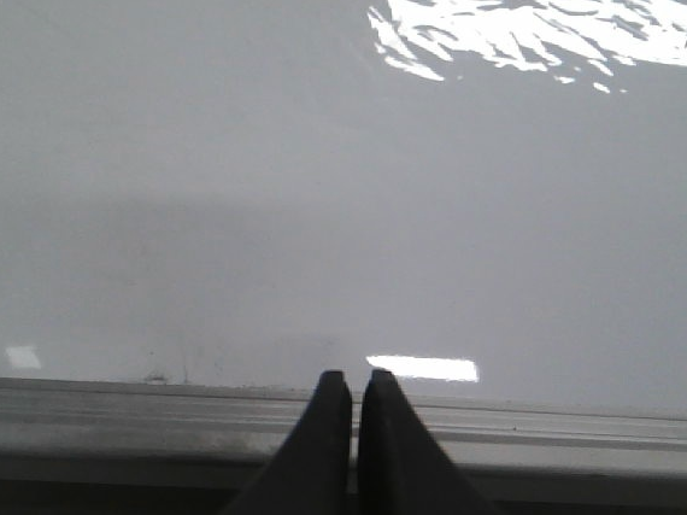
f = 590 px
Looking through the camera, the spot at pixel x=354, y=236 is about 0.186 m away.
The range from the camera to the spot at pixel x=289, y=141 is 0.183 m.
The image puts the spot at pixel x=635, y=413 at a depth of 0.182 m.
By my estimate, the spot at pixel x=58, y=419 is 0.172 m from the camera.
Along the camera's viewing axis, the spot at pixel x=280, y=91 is 0.188 m out.
